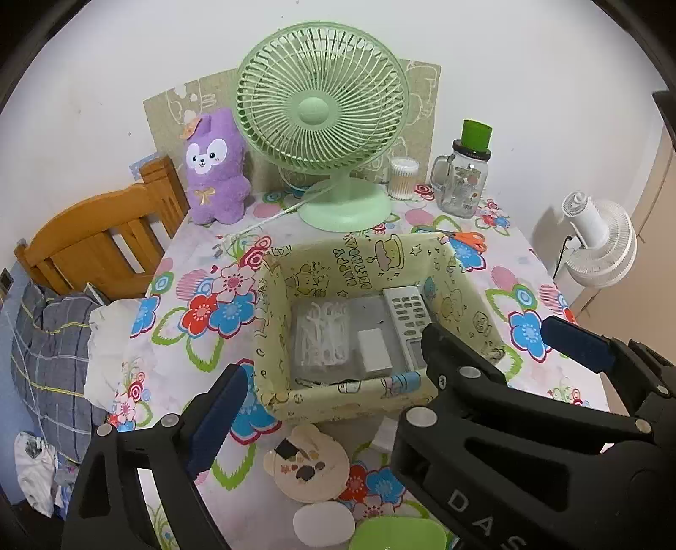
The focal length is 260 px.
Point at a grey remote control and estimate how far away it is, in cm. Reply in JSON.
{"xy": [407, 322], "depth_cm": 27.9}
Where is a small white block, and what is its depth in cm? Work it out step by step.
Position in the image: (374, 351)
Endpoints: (360, 353), (386, 346)
Apparent size = sqrt((386 - 360)**2 + (353 - 346)**2) = 27 px
True size ~ 2.6 cm
Distance from the camera = focal length * true size / apparent size = 260 * 2.6 / 27 = 25.0 cm
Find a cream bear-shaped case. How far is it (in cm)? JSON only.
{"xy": [308, 466], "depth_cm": 20.6}
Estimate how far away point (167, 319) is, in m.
0.32
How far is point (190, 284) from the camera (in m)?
0.36
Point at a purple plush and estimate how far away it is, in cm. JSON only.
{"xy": [215, 169], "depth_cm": 38.2}
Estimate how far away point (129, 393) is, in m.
0.24
